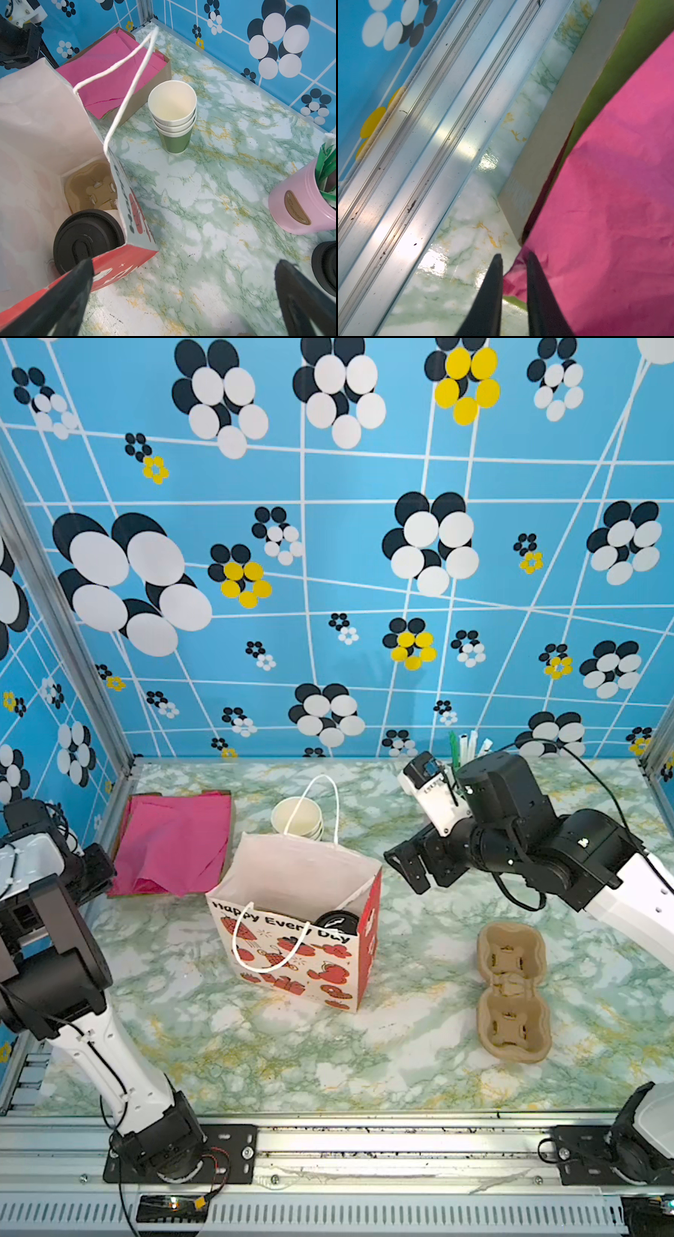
TCP lateral offset to the top pink napkin near (654, 174) - Right: 7 centimeters.
forward TCP travel left to the top pink napkin near (654, 174) - 2 centimeters.
